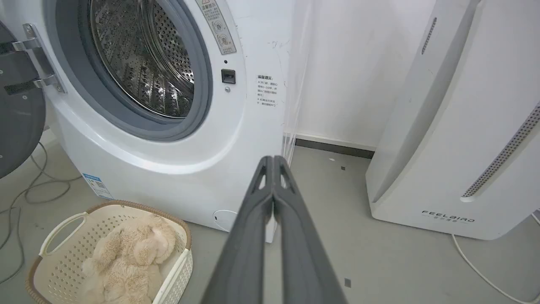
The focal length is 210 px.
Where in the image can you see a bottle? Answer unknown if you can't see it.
unknown

Give a pixel on a laundry basket, and its distance along the optical axis in mm. Answer unknown if you can't see it.
(67, 261), 454 millimeters

Pixel (454, 144) to pixel (175, 185), how far?
653 millimeters

